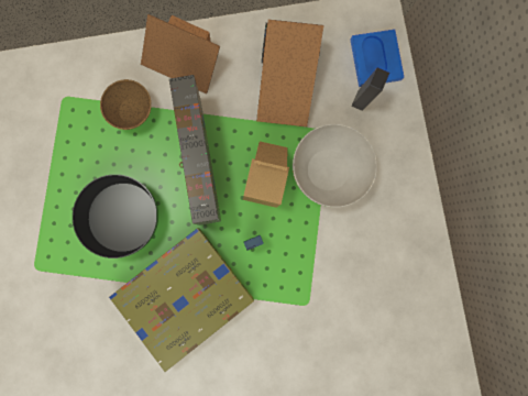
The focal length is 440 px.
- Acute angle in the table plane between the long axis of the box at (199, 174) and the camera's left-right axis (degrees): 80 deg
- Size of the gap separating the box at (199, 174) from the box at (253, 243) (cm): 5.1 centimetres
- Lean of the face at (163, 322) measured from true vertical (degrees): 90 deg
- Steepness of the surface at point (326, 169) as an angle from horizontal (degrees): 0 deg
